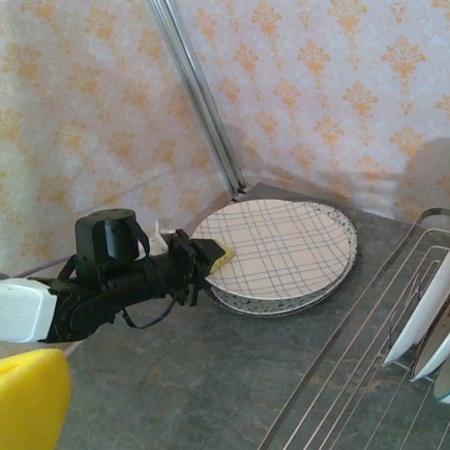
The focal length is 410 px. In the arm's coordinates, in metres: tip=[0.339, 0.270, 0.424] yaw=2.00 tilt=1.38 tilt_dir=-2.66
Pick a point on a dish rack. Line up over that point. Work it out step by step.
Dish rack: pixel (354, 411)
Going straight down, the gripper lands: below the image
Offset right in the image ≈ -0.010 m
Offset up in the image ≈ 0.186 m
Image right, in the arm's axes = (cos(yaw), sin(yaw)) = (cos(2.00), sin(2.00)) = (-0.416, 0.909)
Image up, in the arm's axes = (-sin(yaw), cos(yaw)) = (-0.909, -0.416)
Move = offset right × image right + offset up × image up = -0.010 × (-0.416, 0.909) + 0.186 × (-0.909, -0.416) = (-0.165, -0.086) m
Target = tip + move = (0.339, 0.270) + (-0.165, -0.086) = (0.174, 0.184) m
Length of the move = √((-0.165)² + (-0.086)²) = 0.186 m
Already lined up (within 0.02 m)? 0.186 ≥ 0.02, so no
